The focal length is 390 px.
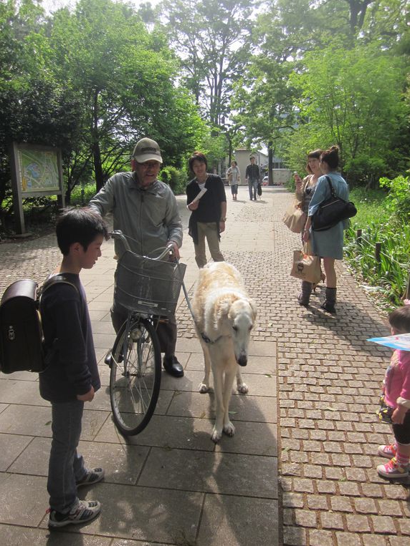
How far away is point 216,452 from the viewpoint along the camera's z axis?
297 cm

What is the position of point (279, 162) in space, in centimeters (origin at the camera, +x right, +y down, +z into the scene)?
(1213, -1800, 6356)

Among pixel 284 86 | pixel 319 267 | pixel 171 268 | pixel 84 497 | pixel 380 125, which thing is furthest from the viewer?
pixel 284 86

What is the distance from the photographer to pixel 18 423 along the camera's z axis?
328cm

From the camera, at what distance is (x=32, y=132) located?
11.2 m

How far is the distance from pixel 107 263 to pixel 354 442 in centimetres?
669

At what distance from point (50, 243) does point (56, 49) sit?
8.04 m

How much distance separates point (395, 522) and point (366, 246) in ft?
20.9

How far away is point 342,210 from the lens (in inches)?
207

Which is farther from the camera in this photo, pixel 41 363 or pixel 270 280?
pixel 270 280

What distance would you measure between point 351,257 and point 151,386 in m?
6.39

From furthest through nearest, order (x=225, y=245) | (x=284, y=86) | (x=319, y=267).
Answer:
(x=284, y=86) → (x=225, y=245) → (x=319, y=267)

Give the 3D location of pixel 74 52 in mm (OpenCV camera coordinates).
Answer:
(-4678, -7895, 14031)

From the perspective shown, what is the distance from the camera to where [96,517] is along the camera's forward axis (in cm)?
240

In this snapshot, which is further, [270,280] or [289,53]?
[289,53]

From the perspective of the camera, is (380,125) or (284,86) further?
(284,86)

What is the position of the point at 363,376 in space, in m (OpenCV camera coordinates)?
(1.62, 1.06, 3.99)

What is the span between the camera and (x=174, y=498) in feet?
8.32

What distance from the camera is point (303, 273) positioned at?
5883 millimetres

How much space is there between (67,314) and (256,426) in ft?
6.51

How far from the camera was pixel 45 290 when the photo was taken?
6.78 ft

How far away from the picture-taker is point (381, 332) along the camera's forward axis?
5141 mm

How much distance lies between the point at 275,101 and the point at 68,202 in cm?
2300
